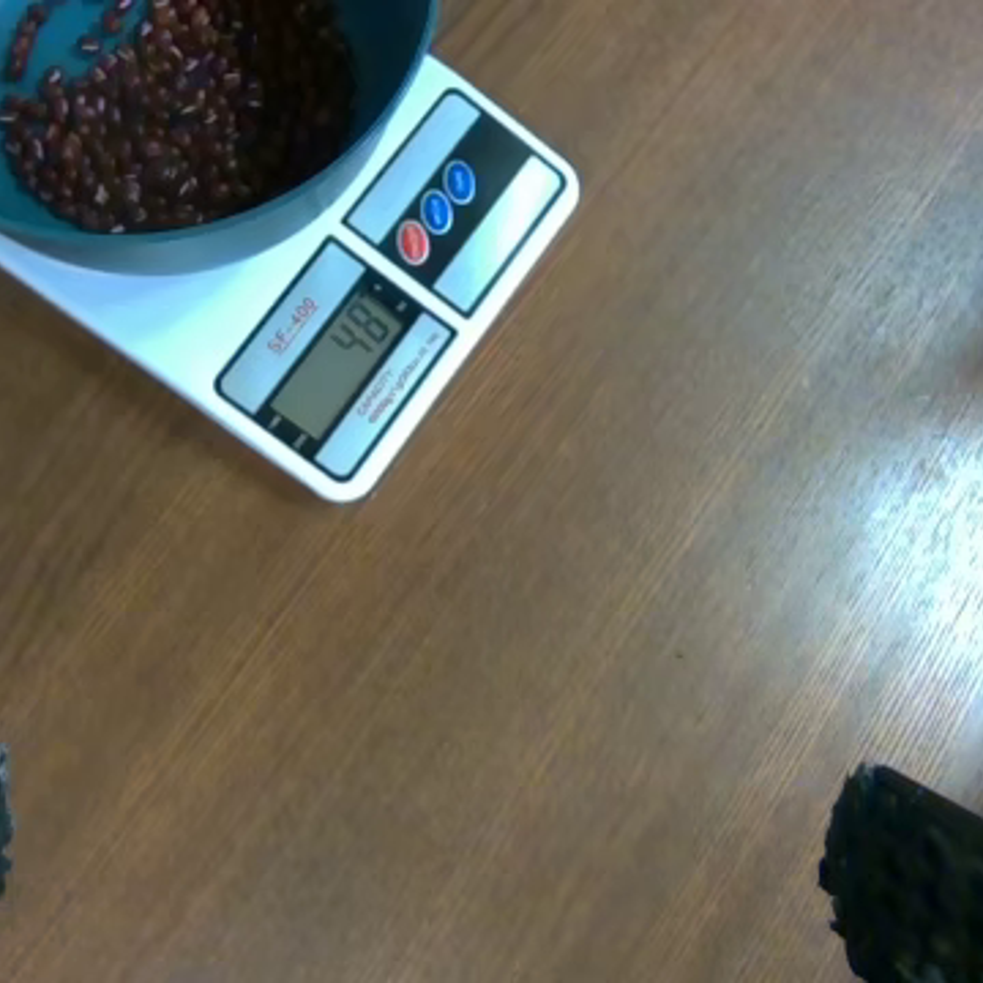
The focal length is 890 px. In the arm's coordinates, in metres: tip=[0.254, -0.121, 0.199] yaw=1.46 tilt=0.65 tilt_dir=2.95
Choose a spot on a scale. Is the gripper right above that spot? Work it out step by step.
Scale: pixel (312, 339)
Spot straight below the gripper: (388, 708)
Offset right in the picture ≈ -0.029 m
Offset up in the picture ≈ 0.123 m
Picture right, in the arm's axes = (cos(yaw), sin(yaw)) = (cos(1.46), sin(1.46)) = (0.111, 0.994)
Picture up, in the arm's axes = (-sin(yaw), cos(yaw)) = (-0.994, 0.111)
Move = offset right × picture right + offset up × picture up = -0.029 × (0.111, 0.994) + 0.123 × (-0.994, 0.111) = (-0.125, -0.015) m
New position = tip + move = (0.254, -0.121) + (-0.125, -0.015) = (0.129, -0.136) m
Length of the move = √((-0.125)² + (-0.015)²) = 0.126 m
Lined up (within 0.02 m)? 0.126 ≥ 0.02, so no
